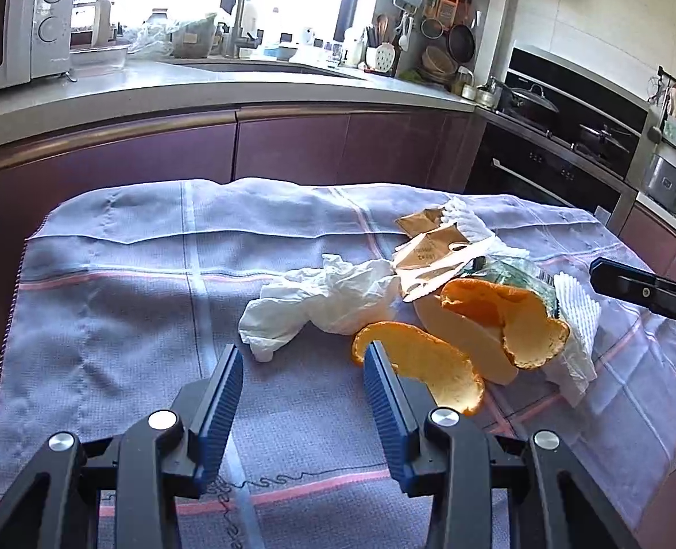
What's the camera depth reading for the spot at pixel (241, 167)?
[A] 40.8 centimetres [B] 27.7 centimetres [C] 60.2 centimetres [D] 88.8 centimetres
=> C
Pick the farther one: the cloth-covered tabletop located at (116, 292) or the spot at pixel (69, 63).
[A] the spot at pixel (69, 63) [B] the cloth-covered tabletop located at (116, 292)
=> A
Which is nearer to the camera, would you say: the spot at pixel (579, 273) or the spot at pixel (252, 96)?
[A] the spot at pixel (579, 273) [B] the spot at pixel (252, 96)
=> A
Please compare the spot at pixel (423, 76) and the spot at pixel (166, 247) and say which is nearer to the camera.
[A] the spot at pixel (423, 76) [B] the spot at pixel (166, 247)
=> B
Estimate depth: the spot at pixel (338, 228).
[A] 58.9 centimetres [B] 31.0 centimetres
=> B
